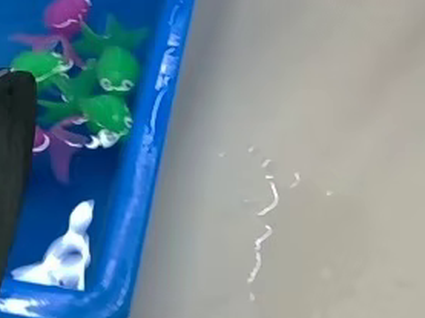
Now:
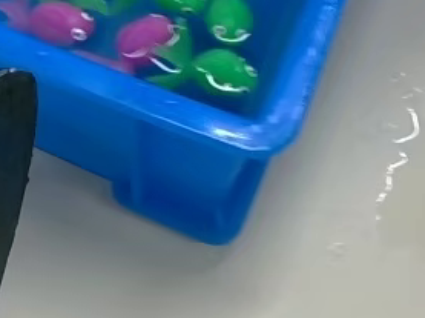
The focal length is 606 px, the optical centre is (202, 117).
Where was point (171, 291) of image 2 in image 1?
out of view
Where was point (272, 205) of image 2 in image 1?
[147, 308]
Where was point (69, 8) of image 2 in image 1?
out of view
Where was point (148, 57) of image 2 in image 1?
out of view
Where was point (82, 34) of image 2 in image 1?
out of view
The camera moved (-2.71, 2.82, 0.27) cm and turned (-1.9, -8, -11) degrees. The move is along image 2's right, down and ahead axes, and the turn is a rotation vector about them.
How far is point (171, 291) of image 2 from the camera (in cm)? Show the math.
In image 1: out of view, so can't triangulate
Depth ~ 20.5 cm
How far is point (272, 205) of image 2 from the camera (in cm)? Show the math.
In image 1: (147, 308)
Lens distortion: small
Without the rotation = (147, 308) rotated by (1.9, 8, 11) degrees = (198, 279)
Parallax in x = 198 - 272 = -74 px
Pixels from centre = 198 - 202 = -4 px
Depth = (focal length * move right - pixels from centre * move ahead) / parallax = (606 * (-2.71) - (-4) * 0.27) / (-74) = (-1642.26 - (-1.08)) / (-74) = -1641.18 / (-74) = 22.2 cm
